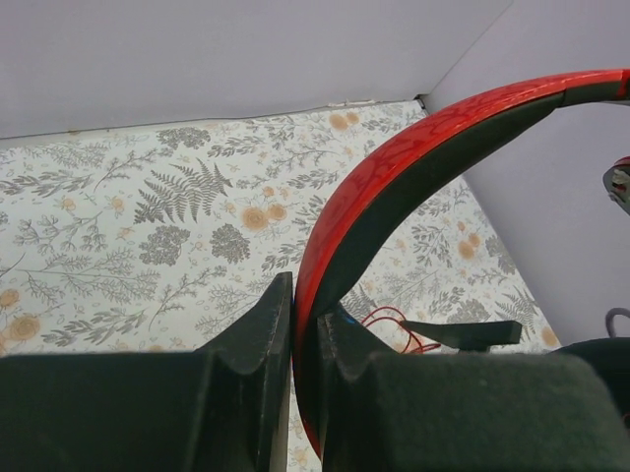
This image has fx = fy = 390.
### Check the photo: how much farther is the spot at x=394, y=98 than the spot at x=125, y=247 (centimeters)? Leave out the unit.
37.2

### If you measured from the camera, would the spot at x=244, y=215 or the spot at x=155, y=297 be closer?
spot at x=155, y=297

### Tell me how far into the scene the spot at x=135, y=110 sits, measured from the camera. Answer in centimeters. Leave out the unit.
57.2

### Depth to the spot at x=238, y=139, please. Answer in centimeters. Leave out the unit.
64.7

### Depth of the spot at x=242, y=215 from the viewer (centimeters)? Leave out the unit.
59.2

